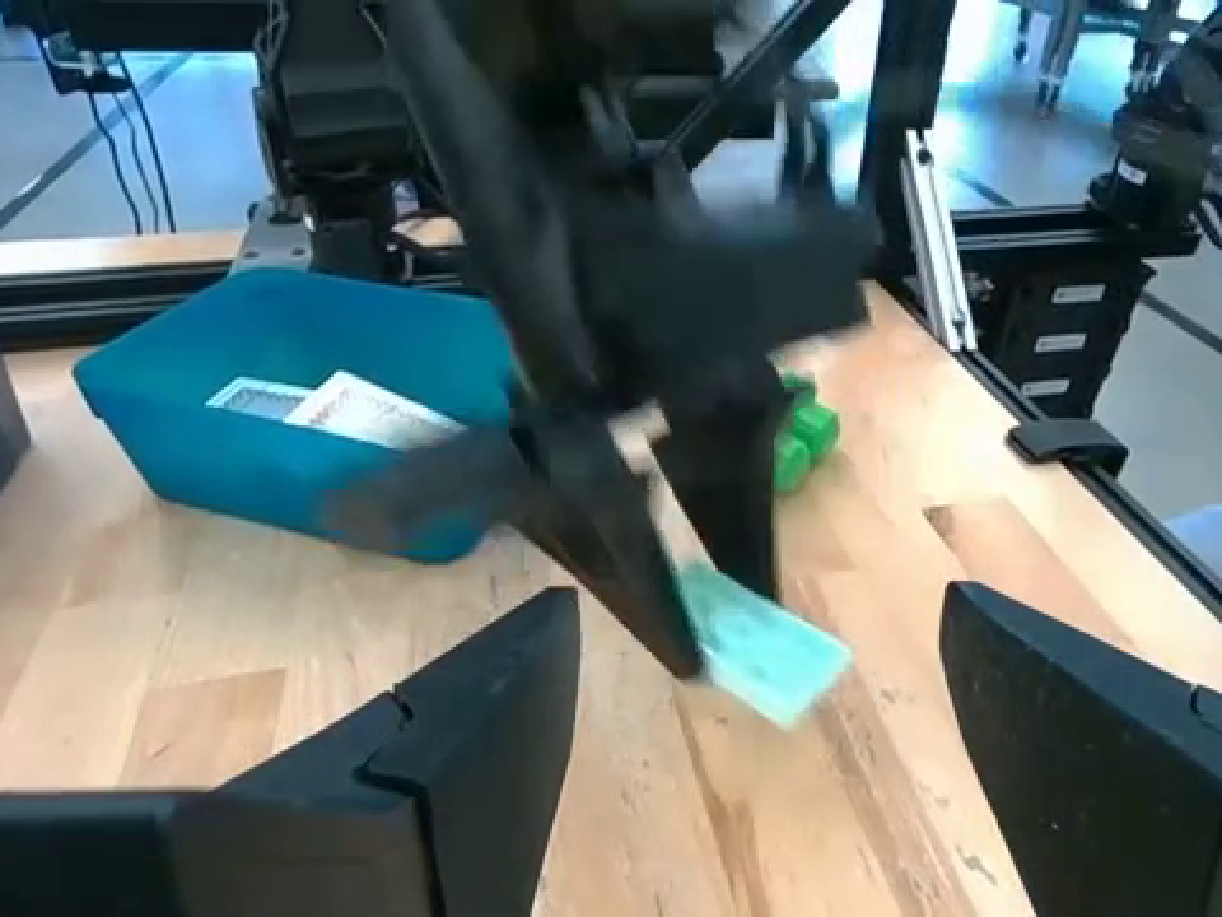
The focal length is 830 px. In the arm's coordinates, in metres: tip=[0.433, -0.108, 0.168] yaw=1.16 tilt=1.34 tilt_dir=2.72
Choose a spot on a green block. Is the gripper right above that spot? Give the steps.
Green block: at (815, 424)
Where the gripper would land: below the image
Error right in the image ≈ 0.061 m
Error up in the image ≈ 0.271 m
Image right, in the arm's axes = (cos(yaw), sin(yaw)) = (cos(1.16), sin(1.16)) = (0.399, 0.917)
Image up, in the arm's axes = (-sin(yaw), cos(yaw)) = (-0.917, 0.399)
Move = error right * image right + error up * image up = 0.061 * (0.399, 0.917) + 0.271 * (-0.917, 0.399) = (-0.224, 0.164) m
Target = tip + move = (0.433, -0.108) + (-0.224, 0.164) = (0.209, 0.056) m
Length of the move = sqrt((-0.224)^2 + 0.164^2) = 0.278 m
Lined up (within 0.02 m)? 0.278 >= 0.02, so no
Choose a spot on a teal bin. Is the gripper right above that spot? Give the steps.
Teal bin: at (283, 327)
Where the gripper would land: below the image
Error right in the image ≈ -0.221 m
Error up in the image ≈ 0.331 m
Image right, in the arm's axes = (cos(yaw), sin(yaw)) = (cos(1.16), sin(1.16)) = (0.399, 0.917)
Image up, in the arm's axes = (-sin(yaw), cos(yaw)) = (-0.917, 0.399)
Move = error right * image right + error up * image up = -0.221 * (0.399, 0.917) + 0.331 * (-0.917, 0.399) = (-0.392, -0.071) m
Target = tip + move = (0.433, -0.108) + (-0.392, -0.071) = (0.041, -0.179) m
Length of the move = sqrt((-0.392)^2 + (-0.071)^2) = 0.398 m
Lined up (within 0.02 m)? 0.398 >= 0.02, so no
